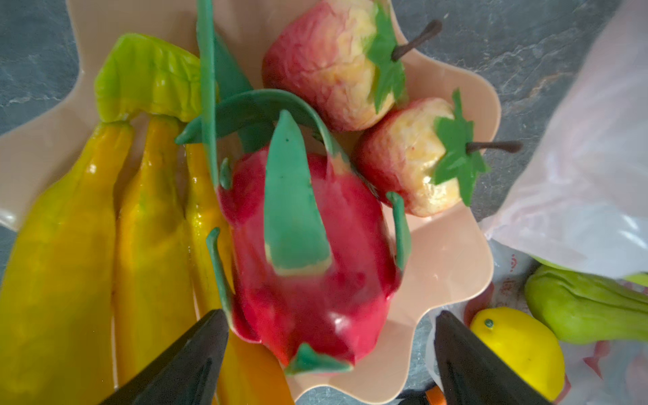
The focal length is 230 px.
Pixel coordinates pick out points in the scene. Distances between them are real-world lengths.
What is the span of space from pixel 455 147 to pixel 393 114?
3.4 centimetres

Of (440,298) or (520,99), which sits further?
(520,99)

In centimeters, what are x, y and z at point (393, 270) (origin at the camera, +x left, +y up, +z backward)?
(-3.0, -3.2, -10.3)

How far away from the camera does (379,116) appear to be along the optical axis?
0.113 meters

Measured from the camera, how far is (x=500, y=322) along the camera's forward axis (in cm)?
19.7

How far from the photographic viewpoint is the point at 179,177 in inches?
5.50

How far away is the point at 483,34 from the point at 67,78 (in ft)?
0.955

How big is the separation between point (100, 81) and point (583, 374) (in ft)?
1.727

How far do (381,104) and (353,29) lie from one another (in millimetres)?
31

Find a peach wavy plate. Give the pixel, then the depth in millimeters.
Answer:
(446, 259), 152 millimeters

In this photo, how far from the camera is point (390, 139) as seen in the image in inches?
4.49

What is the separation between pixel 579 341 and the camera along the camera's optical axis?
195 mm

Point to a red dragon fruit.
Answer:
(307,252)

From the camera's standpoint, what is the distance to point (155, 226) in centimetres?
12.8

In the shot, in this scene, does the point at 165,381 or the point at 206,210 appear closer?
the point at 165,381

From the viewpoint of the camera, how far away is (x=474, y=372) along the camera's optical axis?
0.224 ft

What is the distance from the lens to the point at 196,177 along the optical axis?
134mm

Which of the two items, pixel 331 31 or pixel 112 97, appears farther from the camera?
pixel 112 97

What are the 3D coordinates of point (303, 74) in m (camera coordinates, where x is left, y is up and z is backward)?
(0.012, 0.053, -0.105)
